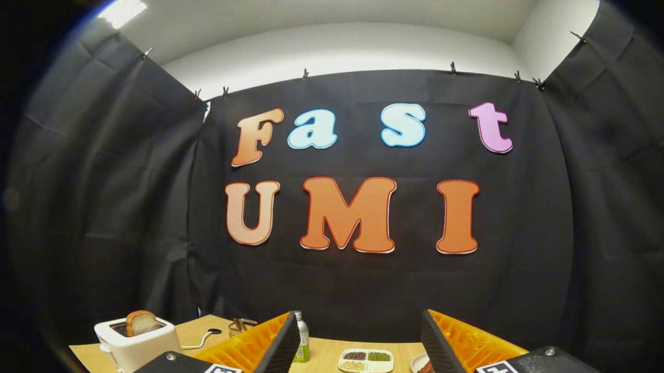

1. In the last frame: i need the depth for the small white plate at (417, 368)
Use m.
About 0.442 m
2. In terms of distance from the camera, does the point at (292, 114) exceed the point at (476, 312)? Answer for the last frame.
Yes
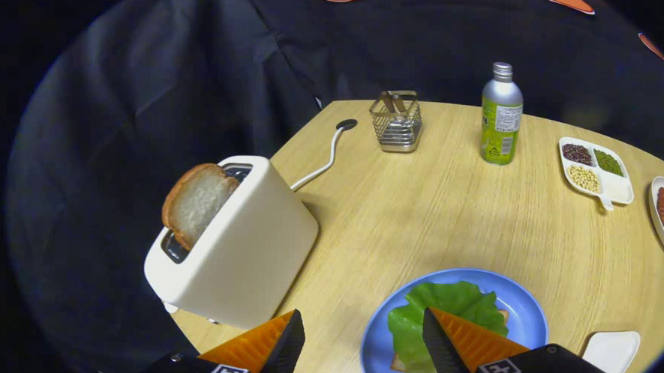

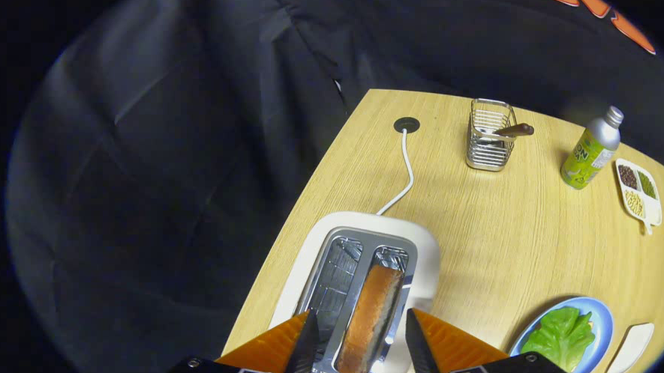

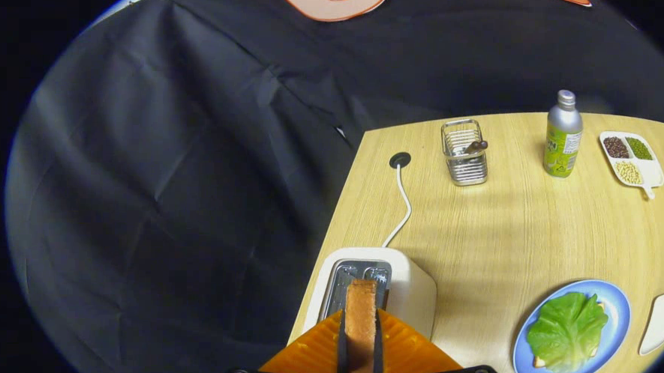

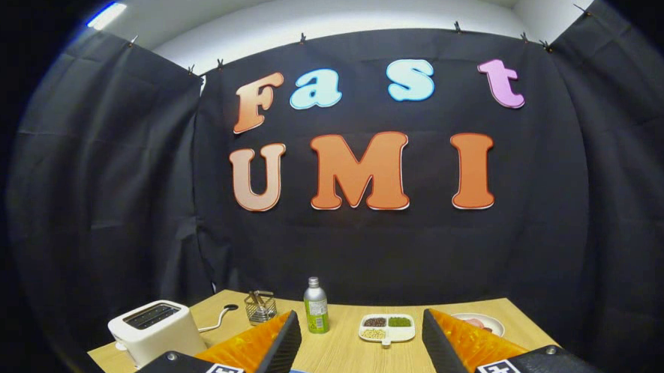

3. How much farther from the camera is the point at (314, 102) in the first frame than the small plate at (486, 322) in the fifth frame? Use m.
0.664 m
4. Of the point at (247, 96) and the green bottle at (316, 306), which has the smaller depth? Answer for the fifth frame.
The green bottle at (316, 306)
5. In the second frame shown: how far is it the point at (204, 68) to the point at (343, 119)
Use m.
About 0.602 m
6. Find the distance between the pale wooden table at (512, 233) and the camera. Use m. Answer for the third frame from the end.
About 0.293 m
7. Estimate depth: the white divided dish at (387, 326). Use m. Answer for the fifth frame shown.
About 0.556 m
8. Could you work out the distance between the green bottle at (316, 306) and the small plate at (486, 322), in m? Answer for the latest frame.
About 0.481 m
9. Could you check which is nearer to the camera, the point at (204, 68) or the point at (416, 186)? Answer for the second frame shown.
The point at (416, 186)
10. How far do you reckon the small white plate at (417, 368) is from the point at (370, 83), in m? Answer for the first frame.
About 1.295 m
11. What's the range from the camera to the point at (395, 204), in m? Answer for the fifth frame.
About 0.835 m
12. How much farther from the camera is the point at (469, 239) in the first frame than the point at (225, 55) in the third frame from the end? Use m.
0.173 m
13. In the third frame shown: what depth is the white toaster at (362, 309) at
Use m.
About 0.125 m
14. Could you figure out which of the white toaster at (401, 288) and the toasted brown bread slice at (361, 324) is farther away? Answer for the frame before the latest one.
The white toaster
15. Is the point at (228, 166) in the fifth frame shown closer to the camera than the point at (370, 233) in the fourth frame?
No
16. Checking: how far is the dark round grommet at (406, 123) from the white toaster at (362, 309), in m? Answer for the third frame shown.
About 0.472 m
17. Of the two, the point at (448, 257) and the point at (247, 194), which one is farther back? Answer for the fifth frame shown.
The point at (247, 194)
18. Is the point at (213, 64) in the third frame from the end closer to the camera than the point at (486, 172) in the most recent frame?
Yes
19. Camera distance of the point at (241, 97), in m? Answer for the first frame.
About 1.323 m
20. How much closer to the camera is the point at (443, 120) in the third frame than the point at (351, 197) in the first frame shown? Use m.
0.449 m
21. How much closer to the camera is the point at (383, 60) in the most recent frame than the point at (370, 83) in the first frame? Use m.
0.190 m
